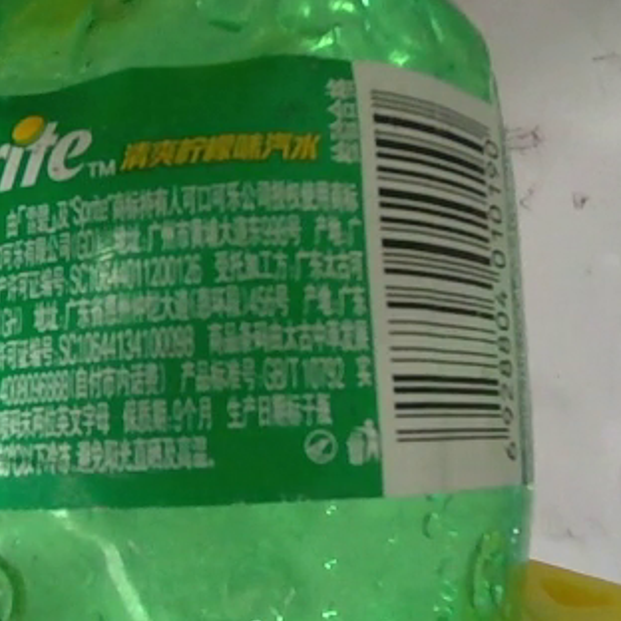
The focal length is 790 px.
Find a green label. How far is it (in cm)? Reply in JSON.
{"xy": [152, 291], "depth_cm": 5.9}
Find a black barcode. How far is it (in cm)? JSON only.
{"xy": [436, 154], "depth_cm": 6.7}
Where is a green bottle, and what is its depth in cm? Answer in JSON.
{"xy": [219, 452], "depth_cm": 5.8}
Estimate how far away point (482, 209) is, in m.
0.07
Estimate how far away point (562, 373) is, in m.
0.23
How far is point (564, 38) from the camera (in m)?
0.25
